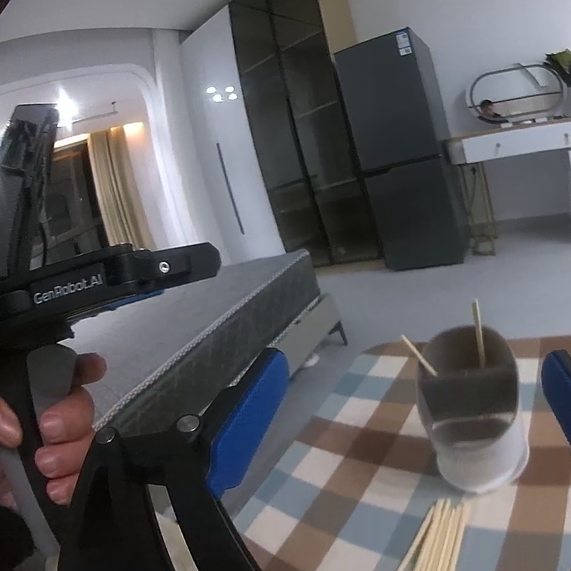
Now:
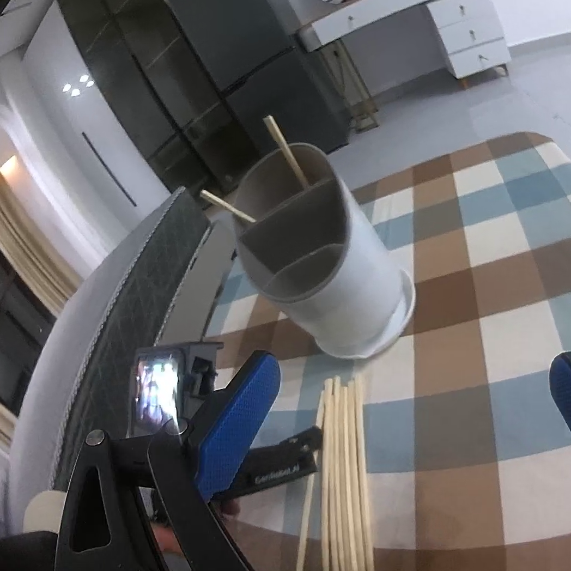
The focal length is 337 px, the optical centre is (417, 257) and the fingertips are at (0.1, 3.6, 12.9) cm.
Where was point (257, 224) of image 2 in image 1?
[439, 380]
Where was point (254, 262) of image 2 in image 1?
[422, 404]
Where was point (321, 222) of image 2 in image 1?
[490, 396]
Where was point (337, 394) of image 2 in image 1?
[445, 513]
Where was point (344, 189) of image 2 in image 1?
[520, 385]
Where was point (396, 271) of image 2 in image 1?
[523, 440]
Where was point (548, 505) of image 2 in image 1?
out of view
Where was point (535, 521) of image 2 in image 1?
out of view
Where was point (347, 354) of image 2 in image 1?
[464, 486]
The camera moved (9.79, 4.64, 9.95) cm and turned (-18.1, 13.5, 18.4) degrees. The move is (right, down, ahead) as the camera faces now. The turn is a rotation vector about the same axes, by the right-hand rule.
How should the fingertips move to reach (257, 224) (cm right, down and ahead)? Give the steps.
In image 1: (439, 380)
Lens distortion: too large to triangulate
Depth: about 26.2 cm
Right of the camera: about -13.5 cm
Down from the camera: about -2.9 cm
From the fingertips = (right, down, depth) - fingertips = (-13.5, -2.9, 26.2) - (0.1, 3.6, 12.9) = (-13.6, -6.5, 13.3) cm
Is that point where the fingertips would close? no
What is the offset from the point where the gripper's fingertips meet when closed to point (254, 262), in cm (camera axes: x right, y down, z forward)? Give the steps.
In image 1: (422, 404)
Lens distortion: too large to triangulate
Depth: about 26.9 cm
Right of the camera: about -14.1 cm
Down from the camera: about 0.4 cm
From the fingertips = (right, down, depth) - fingertips = (-14.1, 0.4, 26.9) - (0.1, 3.6, 12.9) = (-14.2, -3.2, 14.0) cm
Is that point where the fingertips would close? no
